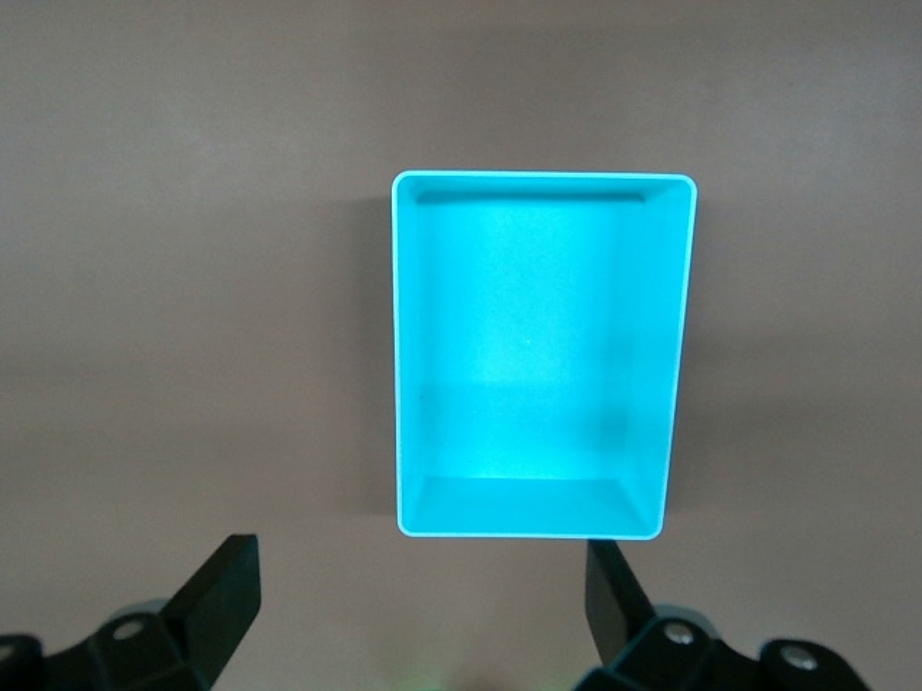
How far forward along the gripper's pointing direction does the bin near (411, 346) sit relative to the gripper's fingertips in metres? Digits only. Answer: 0.356
The bin right of the gripper? Reply YES or NO. Answer: NO
